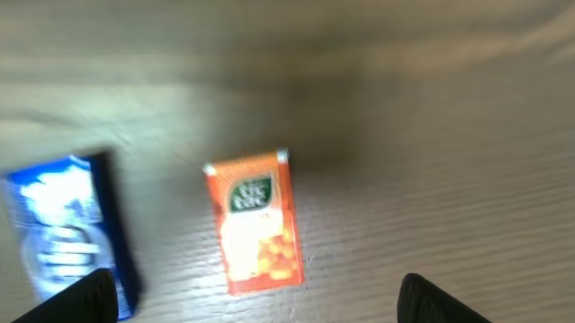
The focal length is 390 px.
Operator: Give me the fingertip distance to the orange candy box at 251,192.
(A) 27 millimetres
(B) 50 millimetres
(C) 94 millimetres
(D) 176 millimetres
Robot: (C)
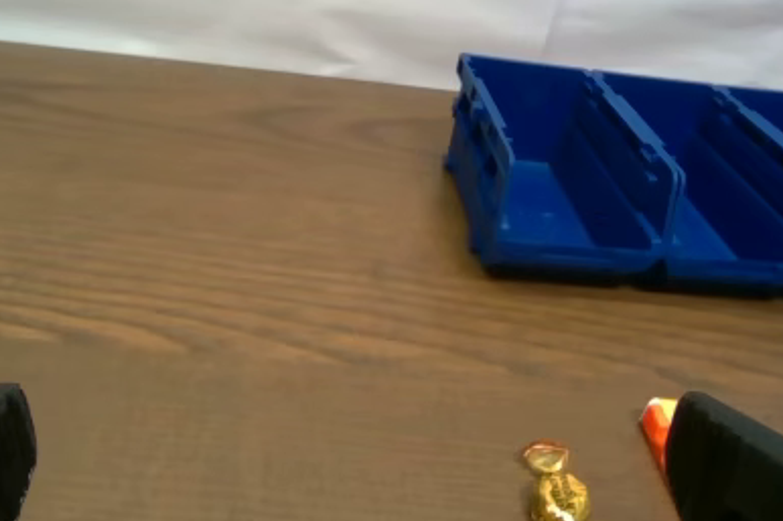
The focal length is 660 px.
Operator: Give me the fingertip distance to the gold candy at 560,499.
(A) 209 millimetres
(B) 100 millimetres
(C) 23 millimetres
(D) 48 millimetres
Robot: (A)
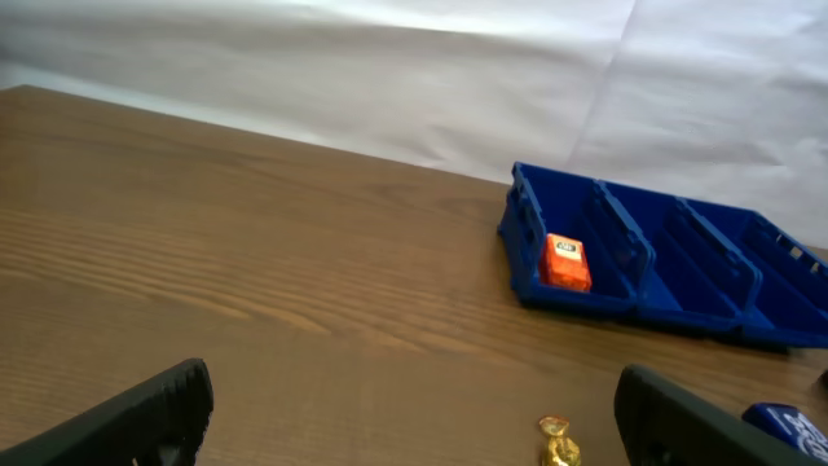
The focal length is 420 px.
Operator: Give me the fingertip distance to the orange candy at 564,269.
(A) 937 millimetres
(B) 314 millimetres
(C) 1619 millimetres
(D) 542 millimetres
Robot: (B)
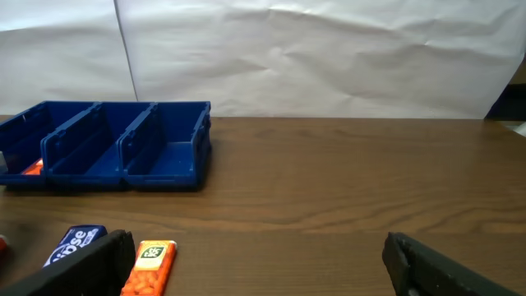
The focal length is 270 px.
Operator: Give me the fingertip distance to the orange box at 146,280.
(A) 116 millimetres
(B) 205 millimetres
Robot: (B)
